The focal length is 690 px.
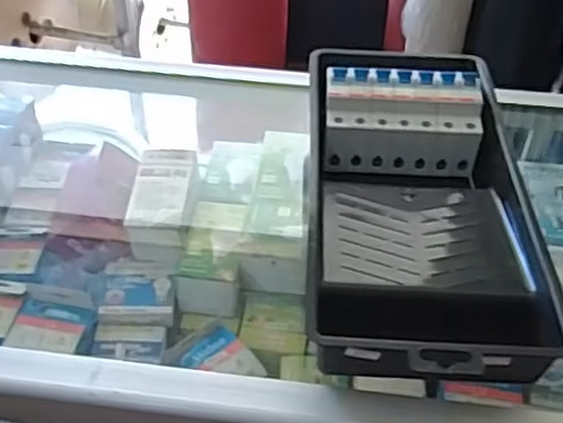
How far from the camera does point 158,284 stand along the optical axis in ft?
2.127

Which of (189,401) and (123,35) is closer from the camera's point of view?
(189,401)

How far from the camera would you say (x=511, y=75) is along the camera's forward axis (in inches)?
58.15

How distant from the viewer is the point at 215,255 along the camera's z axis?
634 millimetres

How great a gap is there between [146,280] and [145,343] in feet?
0.211

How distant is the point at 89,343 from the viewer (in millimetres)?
609

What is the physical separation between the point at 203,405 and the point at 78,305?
8.92 inches

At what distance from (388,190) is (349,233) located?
69 millimetres

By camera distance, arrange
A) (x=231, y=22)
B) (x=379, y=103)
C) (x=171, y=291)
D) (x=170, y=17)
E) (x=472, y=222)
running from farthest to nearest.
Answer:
(x=170, y=17) > (x=231, y=22) > (x=171, y=291) > (x=379, y=103) > (x=472, y=222)

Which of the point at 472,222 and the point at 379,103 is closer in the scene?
the point at 472,222

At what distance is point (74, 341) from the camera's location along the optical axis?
59.5 cm

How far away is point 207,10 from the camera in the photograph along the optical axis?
5.106ft

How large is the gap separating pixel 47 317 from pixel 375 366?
34.2 cm

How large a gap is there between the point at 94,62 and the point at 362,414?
4.497ft

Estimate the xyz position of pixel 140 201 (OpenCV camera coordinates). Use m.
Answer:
(-0.133, -0.010, 0.655)

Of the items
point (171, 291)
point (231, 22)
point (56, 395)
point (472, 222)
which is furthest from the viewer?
point (231, 22)

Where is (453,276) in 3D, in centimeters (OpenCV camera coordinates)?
(11.1, 4.2, 44.6)

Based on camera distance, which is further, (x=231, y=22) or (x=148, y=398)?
(x=231, y=22)

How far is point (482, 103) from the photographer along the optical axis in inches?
21.85

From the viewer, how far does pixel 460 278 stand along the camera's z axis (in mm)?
445

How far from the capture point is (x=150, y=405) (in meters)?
0.435

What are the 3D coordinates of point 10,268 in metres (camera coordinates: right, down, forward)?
(-0.260, 0.055, 0.664)

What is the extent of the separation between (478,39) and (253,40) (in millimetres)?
510
